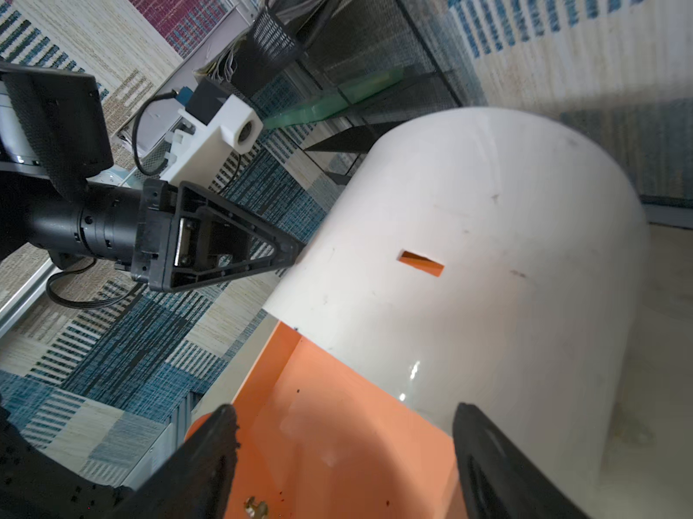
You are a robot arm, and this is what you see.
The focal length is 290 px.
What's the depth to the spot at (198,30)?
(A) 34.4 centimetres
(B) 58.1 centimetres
B
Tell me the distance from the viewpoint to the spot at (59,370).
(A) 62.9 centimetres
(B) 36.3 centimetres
A
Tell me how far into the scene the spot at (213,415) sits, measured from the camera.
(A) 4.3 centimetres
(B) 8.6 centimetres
B
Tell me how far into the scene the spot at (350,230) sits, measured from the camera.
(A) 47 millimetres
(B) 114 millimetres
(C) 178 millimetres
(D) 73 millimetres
C
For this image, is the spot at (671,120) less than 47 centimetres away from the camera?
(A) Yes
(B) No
A
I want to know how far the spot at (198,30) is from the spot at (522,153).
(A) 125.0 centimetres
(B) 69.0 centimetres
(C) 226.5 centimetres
B
